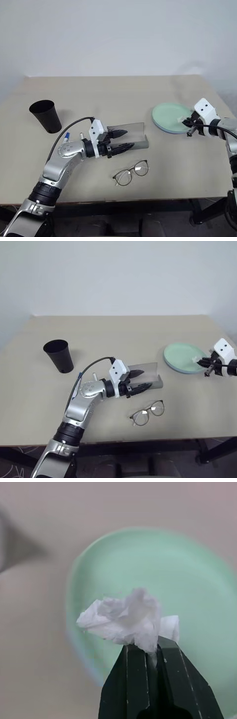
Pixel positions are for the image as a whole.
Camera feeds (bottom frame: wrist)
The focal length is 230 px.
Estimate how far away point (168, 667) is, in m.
0.070
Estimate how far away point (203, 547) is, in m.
0.275
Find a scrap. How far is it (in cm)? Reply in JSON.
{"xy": [125, 618], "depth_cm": 8.6}
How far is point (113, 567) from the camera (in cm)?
22.6
